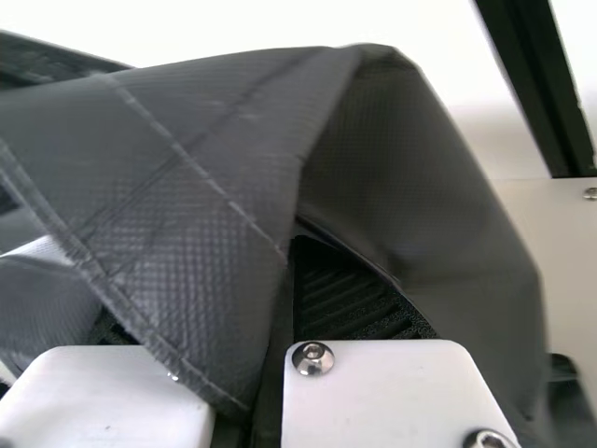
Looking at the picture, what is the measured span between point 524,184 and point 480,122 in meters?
0.09

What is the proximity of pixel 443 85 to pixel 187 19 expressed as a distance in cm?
27.2

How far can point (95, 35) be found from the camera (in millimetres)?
468

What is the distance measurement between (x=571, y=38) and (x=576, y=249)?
6.66 inches

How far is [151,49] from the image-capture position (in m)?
0.46

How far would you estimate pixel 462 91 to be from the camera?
12.41 inches

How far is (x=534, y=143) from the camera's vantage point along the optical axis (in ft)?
1.08

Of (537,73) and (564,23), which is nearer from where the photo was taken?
(564,23)

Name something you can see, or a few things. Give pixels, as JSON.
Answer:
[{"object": "bag", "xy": [195, 169]}]

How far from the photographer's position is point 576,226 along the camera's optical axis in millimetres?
317

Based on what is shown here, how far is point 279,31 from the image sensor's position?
1.128ft

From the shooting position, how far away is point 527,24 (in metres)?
0.24

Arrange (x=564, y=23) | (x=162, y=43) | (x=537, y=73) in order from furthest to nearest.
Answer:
(x=162, y=43) → (x=537, y=73) → (x=564, y=23)

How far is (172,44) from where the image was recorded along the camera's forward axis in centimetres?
43.4

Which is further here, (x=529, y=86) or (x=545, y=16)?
(x=529, y=86)

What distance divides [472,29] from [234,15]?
0.22 meters

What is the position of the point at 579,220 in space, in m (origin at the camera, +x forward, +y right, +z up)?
(0.318, 0.246, 0.002)

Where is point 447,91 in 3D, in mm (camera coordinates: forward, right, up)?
(321, 131, 117)
